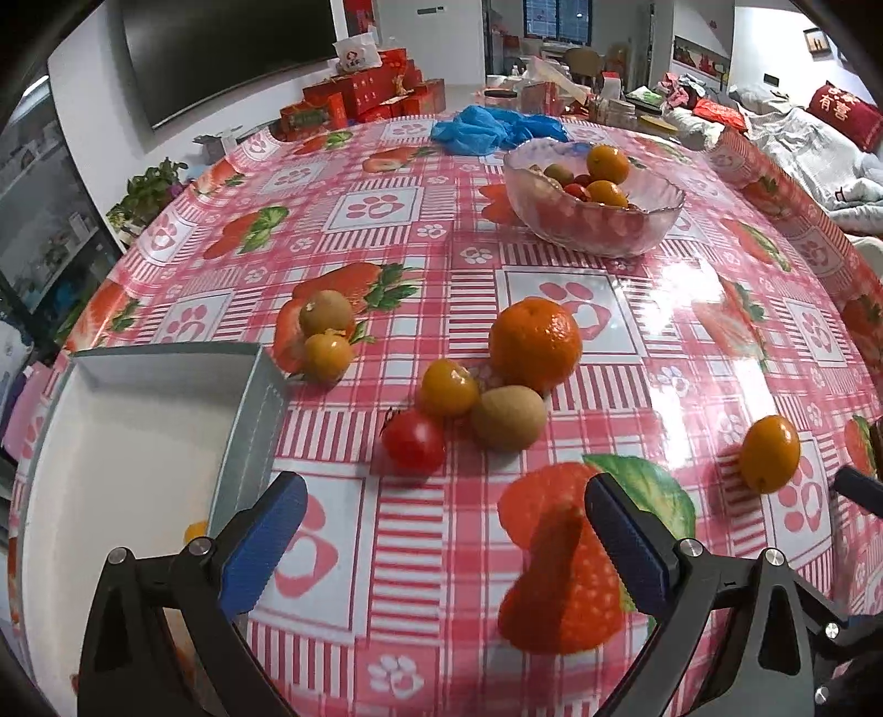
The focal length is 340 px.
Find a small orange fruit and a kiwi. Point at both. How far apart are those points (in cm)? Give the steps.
Small orange fruit: at (448, 388), depth ≈ 13.0 cm
Kiwi: at (509, 418), depth ≈ 12.0 cm
Gap across the image ≈ 2.4 cm
Depth gap = 13.0 - 12.0 = 1.0 cm
Distance = sqrt(gap across the image^2 + depth gap^2) = sqrt(2.4^2 + 1.0^2) = 2.6 cm
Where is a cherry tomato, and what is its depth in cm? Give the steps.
Location: (414, 442)
Opposite edges: (413, 408), (413, 475)
Apparent span = 475 - 408 = 67 px
True span ≈ 2.5 cm
Depth = focal length * true span / apparent span = 340 * 2.5 / 67 = 12.7 cm
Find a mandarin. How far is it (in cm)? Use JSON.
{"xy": [534, 343], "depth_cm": 12.7}
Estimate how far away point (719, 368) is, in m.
0.146
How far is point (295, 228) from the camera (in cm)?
24.6
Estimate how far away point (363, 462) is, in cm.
13.4
